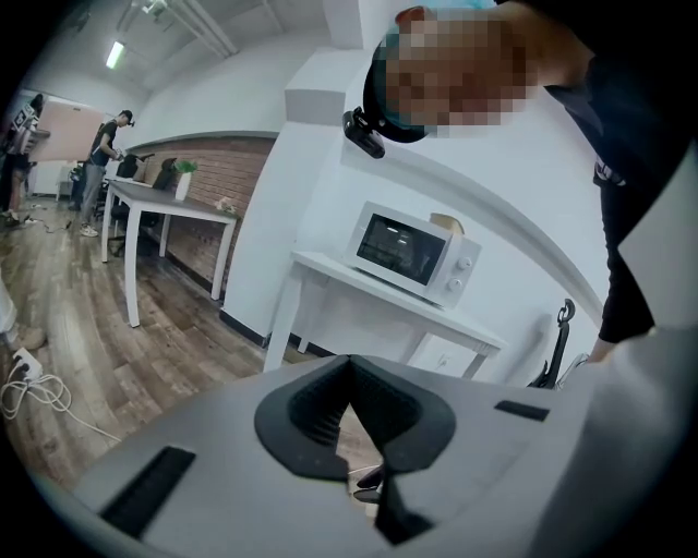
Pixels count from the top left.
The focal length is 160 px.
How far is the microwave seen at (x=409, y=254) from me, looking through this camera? 530 millimeters
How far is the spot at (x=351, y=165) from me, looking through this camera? 961 millimeters
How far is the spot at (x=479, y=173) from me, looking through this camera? 714 millimeters
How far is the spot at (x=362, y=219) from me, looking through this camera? 570 millimeters
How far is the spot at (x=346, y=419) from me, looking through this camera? 738 millimeters
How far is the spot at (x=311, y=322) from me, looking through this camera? 1112 millimeters
